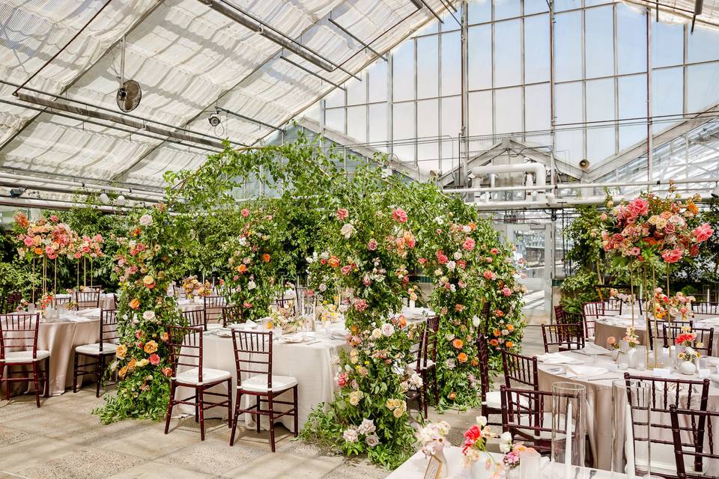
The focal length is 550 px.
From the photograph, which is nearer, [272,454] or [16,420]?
[272,454]

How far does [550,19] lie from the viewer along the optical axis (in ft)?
43.1

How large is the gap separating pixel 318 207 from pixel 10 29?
7.23m

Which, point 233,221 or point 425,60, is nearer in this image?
point 233,221

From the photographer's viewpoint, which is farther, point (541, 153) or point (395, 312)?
point (541, 153)

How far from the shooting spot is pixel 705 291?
1043 centimetres

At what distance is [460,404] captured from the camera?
19.2ft

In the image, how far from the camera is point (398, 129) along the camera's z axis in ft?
50.0

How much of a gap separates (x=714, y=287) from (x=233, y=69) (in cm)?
1108

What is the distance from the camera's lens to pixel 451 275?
5.98 m

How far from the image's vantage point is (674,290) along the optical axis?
10617mm

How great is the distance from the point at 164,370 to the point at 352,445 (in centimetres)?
209

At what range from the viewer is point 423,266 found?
238 inches

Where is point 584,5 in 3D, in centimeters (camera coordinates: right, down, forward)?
(524, -545, 1284)

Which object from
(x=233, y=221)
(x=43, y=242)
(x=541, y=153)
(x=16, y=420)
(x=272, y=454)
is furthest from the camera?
(x=541, y=153)

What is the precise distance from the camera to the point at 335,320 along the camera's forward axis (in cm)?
625

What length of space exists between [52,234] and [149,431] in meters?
2.95

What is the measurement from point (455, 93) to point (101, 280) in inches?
391

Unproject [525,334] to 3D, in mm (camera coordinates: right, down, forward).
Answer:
(3273, 1869, 10867)

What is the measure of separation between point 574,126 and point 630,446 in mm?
12563

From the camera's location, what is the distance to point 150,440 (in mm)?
4797

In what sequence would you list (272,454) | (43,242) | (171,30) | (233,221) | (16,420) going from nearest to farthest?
(272,454) < (16,420) < (43,242) < (233,221) < (171,30)

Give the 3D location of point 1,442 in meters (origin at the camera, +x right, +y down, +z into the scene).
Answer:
(-3.03, 1.72, 4.66)
